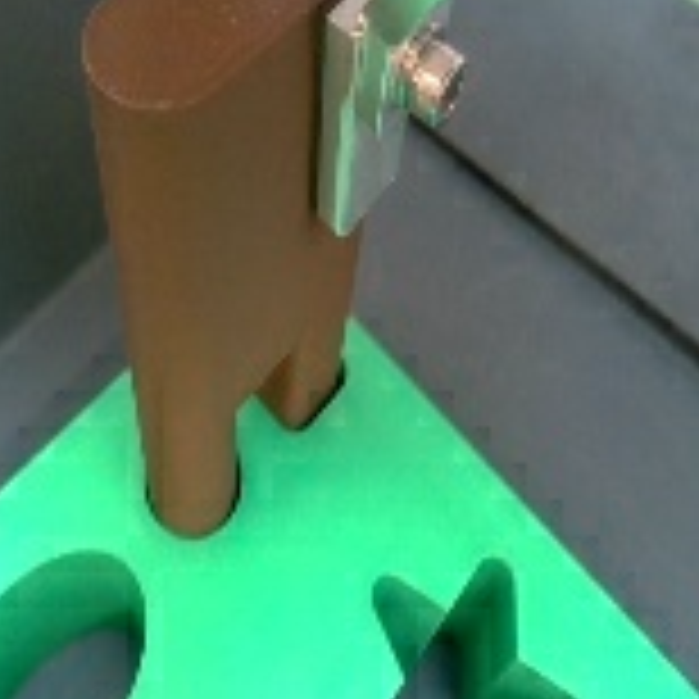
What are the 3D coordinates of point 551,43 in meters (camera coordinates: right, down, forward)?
(0.086, -0.099, 0.311)

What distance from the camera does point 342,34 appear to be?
111 mm

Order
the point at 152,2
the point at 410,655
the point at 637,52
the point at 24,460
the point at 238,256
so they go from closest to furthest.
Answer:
the point at 152,2 → the point at 238,256 → the point at 410,655 → the point at 24,460 → the point at 637,52

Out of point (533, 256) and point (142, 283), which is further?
point (533, 256)

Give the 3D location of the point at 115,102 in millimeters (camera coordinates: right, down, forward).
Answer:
(-34, -27, 98)

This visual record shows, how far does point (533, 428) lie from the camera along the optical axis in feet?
0.921

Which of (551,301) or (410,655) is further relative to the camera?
(551,301)

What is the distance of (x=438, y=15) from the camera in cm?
11.3

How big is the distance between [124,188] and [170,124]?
0.045 ft

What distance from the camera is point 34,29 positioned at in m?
0.218

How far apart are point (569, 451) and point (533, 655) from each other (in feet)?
0.327

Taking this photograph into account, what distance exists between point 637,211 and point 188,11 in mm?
244

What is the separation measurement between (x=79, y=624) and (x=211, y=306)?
0.386 feet

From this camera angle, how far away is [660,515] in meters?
0.275

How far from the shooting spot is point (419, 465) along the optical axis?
0.209 m

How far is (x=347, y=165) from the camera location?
12.7 centimetres

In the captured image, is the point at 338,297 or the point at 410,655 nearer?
the point at 338,297

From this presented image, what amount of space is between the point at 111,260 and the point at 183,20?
0.185 meters

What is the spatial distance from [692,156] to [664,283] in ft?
0.129

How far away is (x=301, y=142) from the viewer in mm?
125

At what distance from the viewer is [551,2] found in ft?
1.014

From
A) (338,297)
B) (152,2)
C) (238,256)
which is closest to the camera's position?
(152,2)

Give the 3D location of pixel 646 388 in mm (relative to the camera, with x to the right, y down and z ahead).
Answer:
(117, 11, 299)
